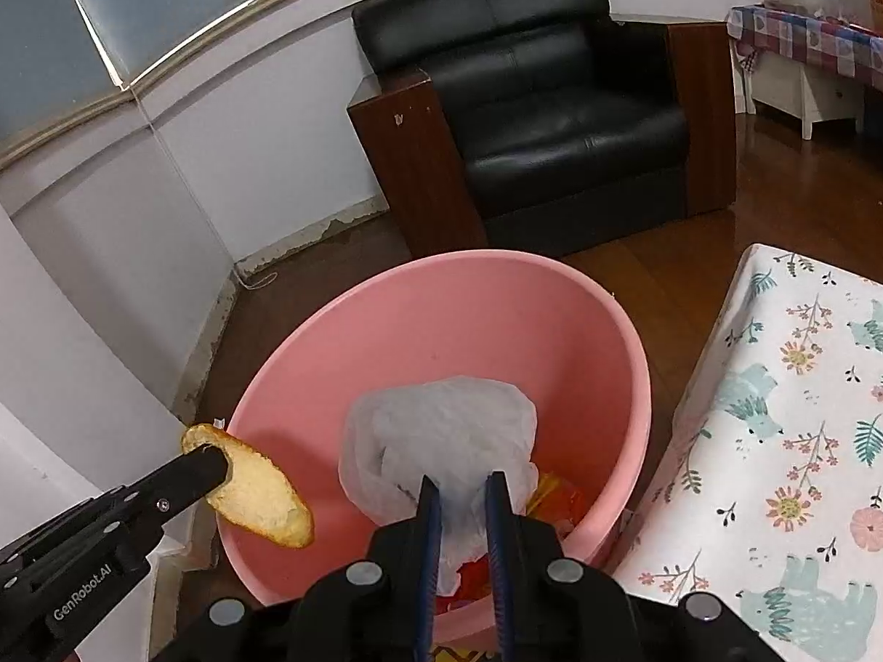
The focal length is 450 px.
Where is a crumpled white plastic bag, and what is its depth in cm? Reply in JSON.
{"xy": [447, 435], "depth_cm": 12.9}
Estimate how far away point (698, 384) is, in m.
0.22
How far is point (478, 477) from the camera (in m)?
0.12
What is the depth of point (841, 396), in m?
0.16
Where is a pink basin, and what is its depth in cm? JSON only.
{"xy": [396, 290], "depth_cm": 28.3}
